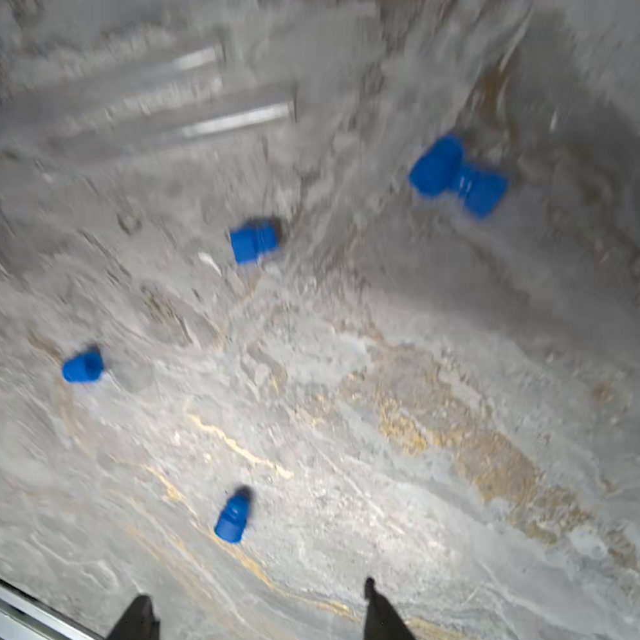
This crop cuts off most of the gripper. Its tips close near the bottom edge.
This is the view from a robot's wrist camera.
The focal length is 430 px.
Query: Verify: TCP axis passes within 4.3 centimeters of the blue stopper near <231, 523>.
Result: No.
Query: Determine the axial distance between the fingertips and the blue stopper near <231, 523>.
Result: About 11.5 centimeters.
